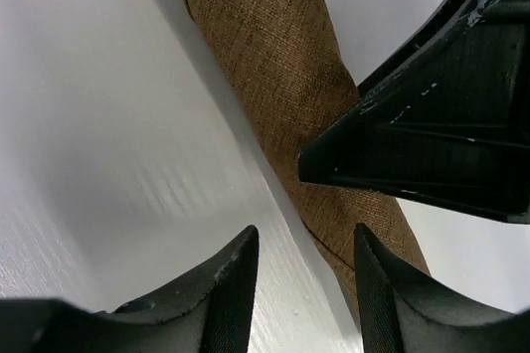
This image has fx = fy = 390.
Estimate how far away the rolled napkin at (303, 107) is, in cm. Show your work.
True size: about 4.6 cm
Edges: (255, 132), (353, 83)
Size in pixels = sqrt((353 - 255)^2 + (132 - 83)^2) = 110 px
Depth = focal length * true size / size in pixels = 390 * 4.6 / 110 = 16.3 cm
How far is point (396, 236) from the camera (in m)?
0.183
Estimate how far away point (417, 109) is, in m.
0.126
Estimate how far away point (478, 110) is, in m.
0.121
